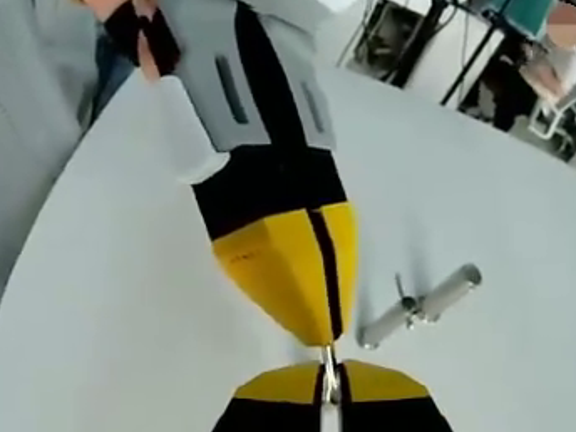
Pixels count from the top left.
nearest pick (the spot at (x=216, y=344), the spot at (x=429, y=322)): the spot at (x=216, y=344)
range to the spot at (x=191, y=211): 0.280 m
distance camera to the spot at (x=514, y=126): 1.920 m
depth at the spot at (x=471, y=387): 0.241 m
the spot at (x=216, y=344)–the spot at (x=471, y=387) distance: 0.205 m
further back: the spot at (x=538, y=191) or the spot at (x=128, y=245): the spot at (x=538, y=191)
